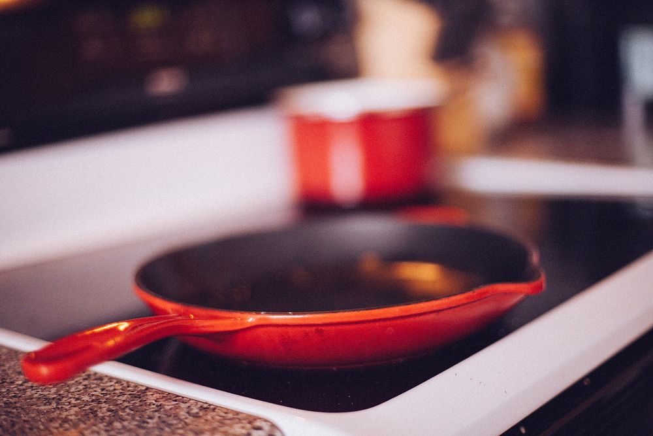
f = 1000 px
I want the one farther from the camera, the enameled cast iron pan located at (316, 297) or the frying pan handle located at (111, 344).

The enameled cast iron pan.

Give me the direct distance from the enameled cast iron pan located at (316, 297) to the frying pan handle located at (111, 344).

25.1 centimeters.

